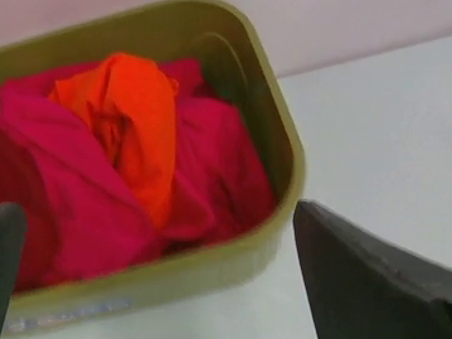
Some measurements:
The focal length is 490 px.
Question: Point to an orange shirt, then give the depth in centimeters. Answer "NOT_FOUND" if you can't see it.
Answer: (134,115), 40.5 centimeters

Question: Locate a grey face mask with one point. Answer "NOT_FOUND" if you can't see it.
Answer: NOT_FOUND

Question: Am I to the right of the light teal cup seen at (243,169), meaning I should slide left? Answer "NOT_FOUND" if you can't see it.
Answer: NOT_FOUND

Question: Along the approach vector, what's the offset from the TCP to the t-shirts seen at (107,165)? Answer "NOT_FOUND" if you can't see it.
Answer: 18.0 centimeters

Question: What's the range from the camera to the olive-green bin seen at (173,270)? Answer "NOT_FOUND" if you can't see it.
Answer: 35.4 centimeters

